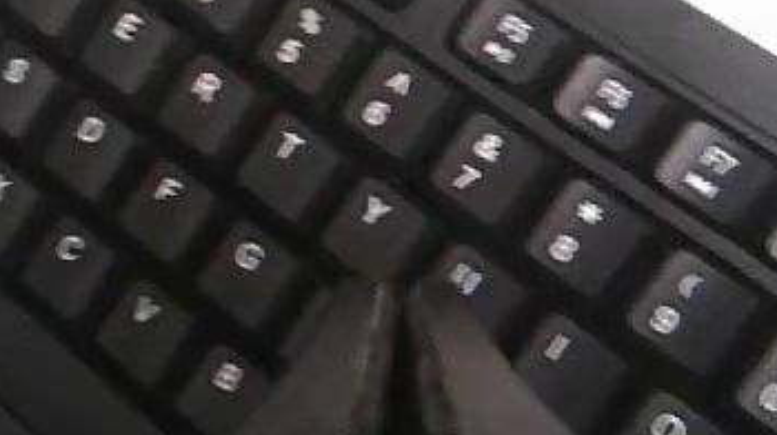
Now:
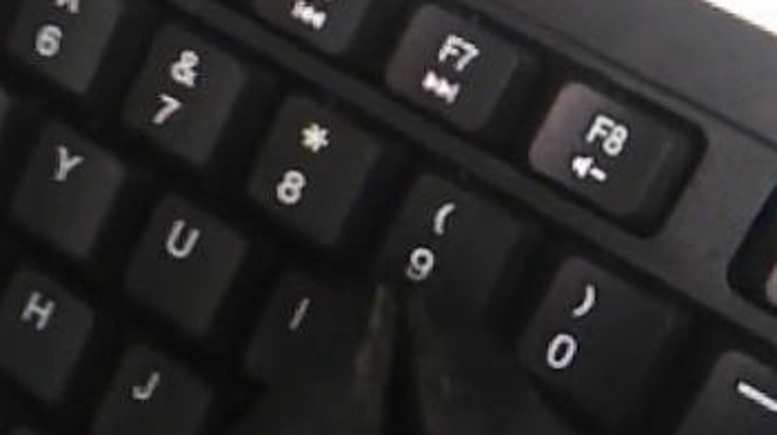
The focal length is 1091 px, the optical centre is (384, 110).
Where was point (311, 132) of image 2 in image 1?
[588, 208]
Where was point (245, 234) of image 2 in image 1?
[519, 280]
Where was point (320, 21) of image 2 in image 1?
[608, 124]
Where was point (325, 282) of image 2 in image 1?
[583, 326]
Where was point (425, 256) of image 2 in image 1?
[672, 314]
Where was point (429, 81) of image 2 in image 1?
[693, 180]
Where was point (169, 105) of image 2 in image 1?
[469, 174]
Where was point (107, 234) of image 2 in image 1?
[409, 268]
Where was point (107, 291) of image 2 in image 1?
hidden
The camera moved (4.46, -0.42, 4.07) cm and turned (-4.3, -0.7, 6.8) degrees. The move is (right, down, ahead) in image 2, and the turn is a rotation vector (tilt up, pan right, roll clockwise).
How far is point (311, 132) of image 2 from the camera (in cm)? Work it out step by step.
Same point in image 1: (588, 208)
Lens distortion: small
Corrected for the turn = (588, 208) rotated by (4.3, 0.7, -6.8) degrees = (606, 101)
Parallax in x = 606 - 311 = 295 px
Pixels from centre = 606 - 384 = 222 px
Depth = (focal length * move right - pixels from centre * move ahead) / parallax = (1091 * 4.46 - 222 * 4.07) / 295 = (4865.86 - 903.54) / 295 = 3962.32 / 295 = 13.4 cm
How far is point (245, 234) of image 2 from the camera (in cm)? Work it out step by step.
Same point in image 1: (519, 280)
Lens distortion: small
Corrected for the turn = (519, 280) rotated by (4.3, 0.7, -6.8) degrees = (546, 180)
Parallax in x = 546 - 245 = 301 px
Pixels from centre = 546 - 384 = 162 px
Depth = (focal length * move right - pixels from centre * move ahead) / parallax = (1091 * 4.46 - 162 * 4.07) / 301 = (4865.86 - 659.34) / 301 = 4206.52 / 301 = 14.0 cm
